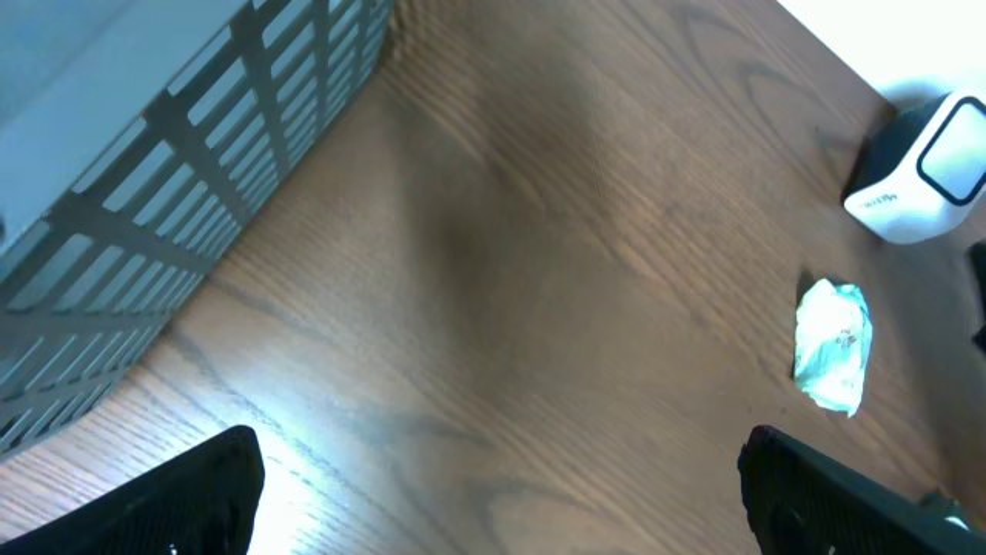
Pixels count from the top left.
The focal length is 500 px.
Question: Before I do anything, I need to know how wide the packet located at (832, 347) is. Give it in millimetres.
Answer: Around 69 mm across.

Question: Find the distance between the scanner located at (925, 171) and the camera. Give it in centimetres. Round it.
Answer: Approximately 45 cm.

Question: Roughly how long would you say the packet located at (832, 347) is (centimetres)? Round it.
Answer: That's around 12 cm.

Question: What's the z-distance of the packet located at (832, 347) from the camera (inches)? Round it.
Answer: That's 18 in.

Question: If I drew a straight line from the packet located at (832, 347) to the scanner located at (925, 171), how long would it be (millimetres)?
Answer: About 177 mm.

